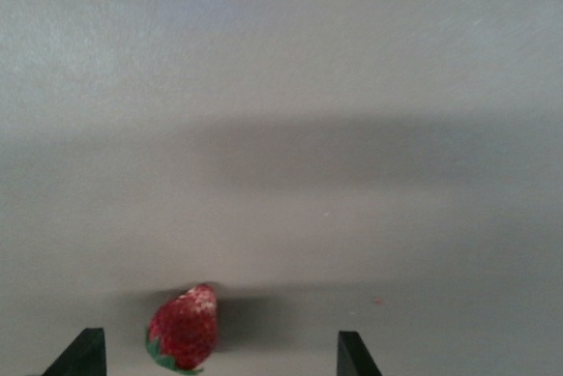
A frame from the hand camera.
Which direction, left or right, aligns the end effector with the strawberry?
left

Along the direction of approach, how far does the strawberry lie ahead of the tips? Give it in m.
around 0.006 m

